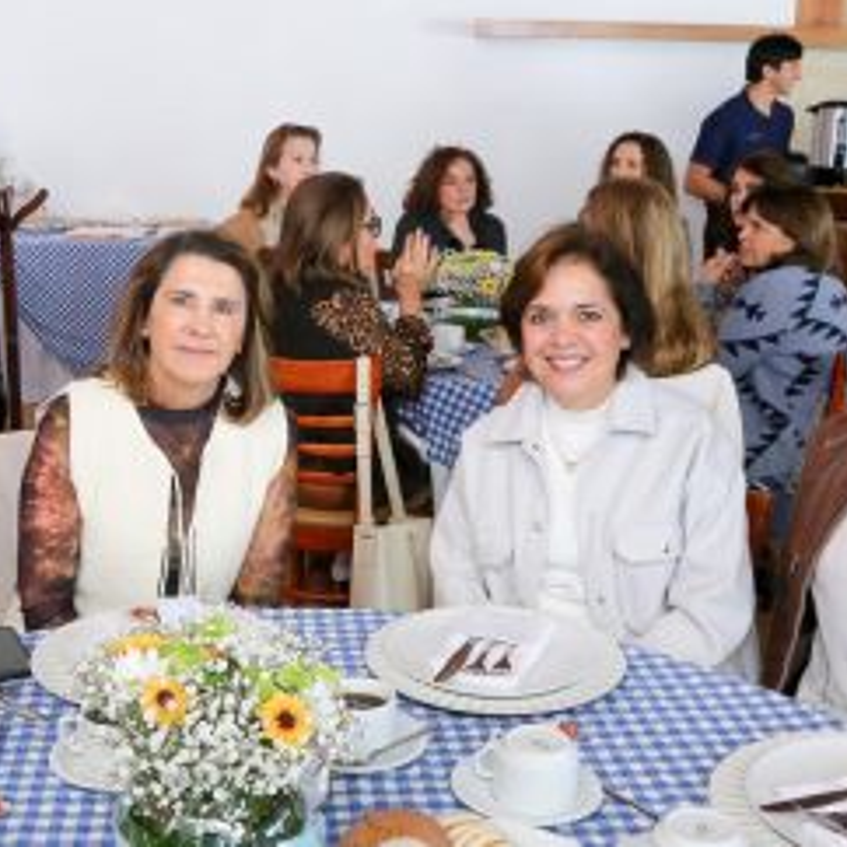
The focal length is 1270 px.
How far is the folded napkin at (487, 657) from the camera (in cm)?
155.2
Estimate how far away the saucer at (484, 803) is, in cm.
123.6
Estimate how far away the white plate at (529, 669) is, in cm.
156.4
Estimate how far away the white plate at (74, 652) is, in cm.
152.6
